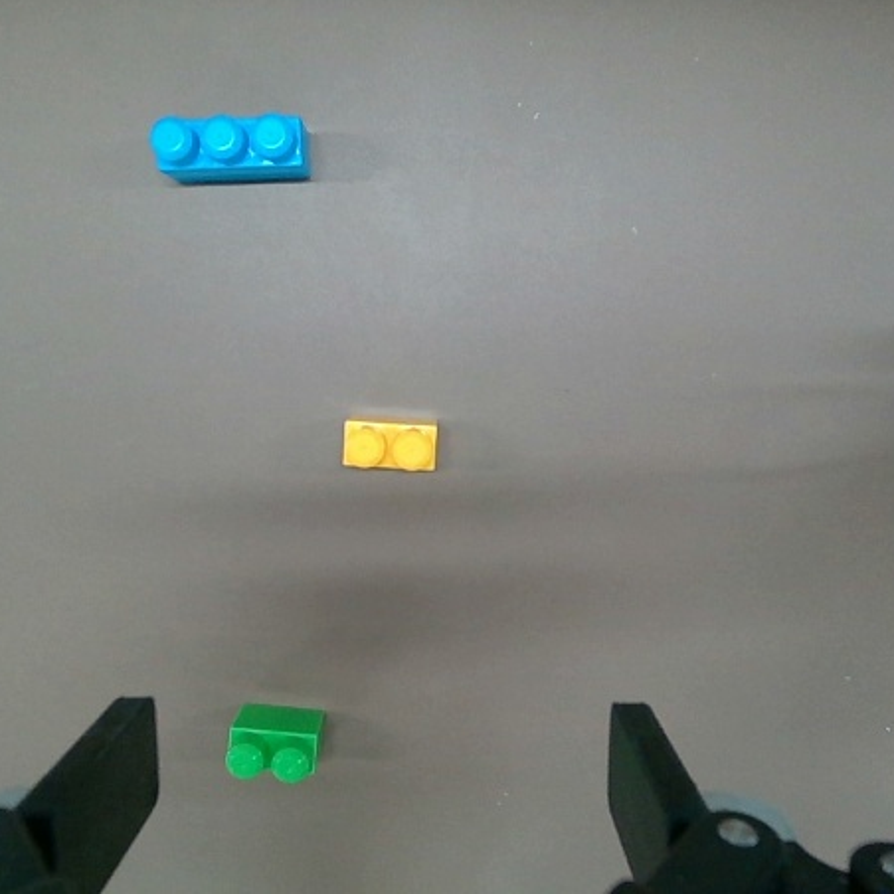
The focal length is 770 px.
- TCP vertical move in camera frame for the yellow block seen at (392,446): Up.
- the yellow block seen at (392,446) forward separation from the gripper tips along the tool axis: 0.359 m.
